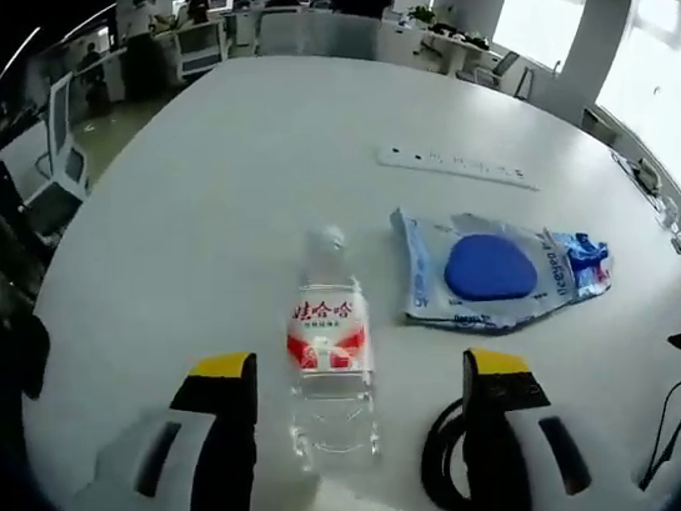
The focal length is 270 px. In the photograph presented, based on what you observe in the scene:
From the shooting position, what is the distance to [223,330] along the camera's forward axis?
0.622ft

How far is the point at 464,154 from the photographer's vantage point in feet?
1.210

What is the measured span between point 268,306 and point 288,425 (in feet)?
0.311

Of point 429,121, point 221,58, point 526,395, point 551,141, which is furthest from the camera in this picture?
point 221,58

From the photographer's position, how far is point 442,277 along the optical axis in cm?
22.4

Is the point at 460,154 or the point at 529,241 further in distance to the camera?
the point at 460,154

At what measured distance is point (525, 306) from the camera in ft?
0.672

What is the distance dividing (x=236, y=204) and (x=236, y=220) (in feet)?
0.079

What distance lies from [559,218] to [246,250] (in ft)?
1.447

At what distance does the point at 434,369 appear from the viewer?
0.184 m

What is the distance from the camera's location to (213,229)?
0.803 feet

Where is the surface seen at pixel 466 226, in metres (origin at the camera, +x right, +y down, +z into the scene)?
(0.133, -0.029, 0.255)

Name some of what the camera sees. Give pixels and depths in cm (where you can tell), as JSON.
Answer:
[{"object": "white power strip", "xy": [459, 168], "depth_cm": 34.2}, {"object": "clear water bottle", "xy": [328, 354]}, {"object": "white table", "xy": [253, 165], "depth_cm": 30.5}, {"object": "wet wipes pack", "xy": [496, 272], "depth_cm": 22.3}]

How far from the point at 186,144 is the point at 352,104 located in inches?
11.93

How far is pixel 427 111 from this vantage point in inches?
17.81

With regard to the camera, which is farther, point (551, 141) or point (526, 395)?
point (551, 141)

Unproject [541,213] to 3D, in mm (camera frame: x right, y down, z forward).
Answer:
(301, -59, 308)

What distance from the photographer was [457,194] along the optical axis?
12.05 inches
